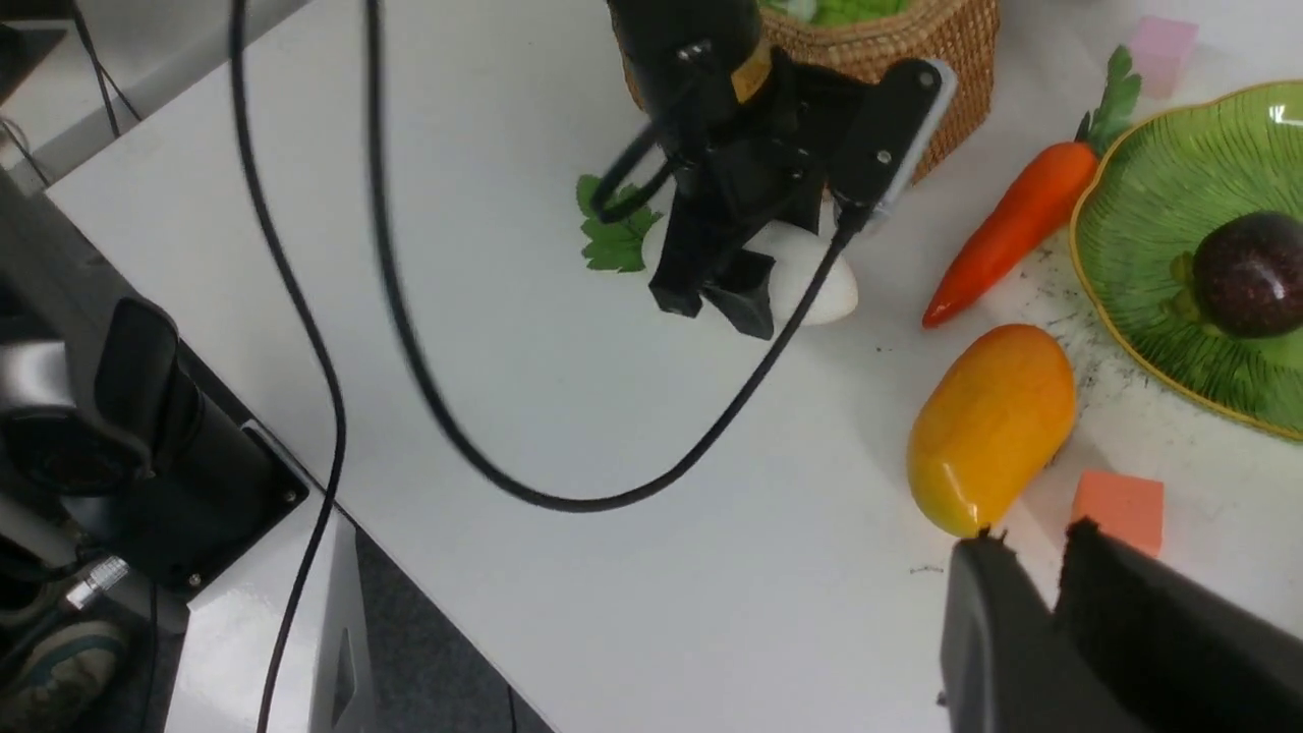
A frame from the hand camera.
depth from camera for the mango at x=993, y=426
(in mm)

approximately 447 millimeters

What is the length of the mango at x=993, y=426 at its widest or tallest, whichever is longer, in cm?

approximately 11.1 centimeters

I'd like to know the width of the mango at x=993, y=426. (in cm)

approximately 6.4 centimeters

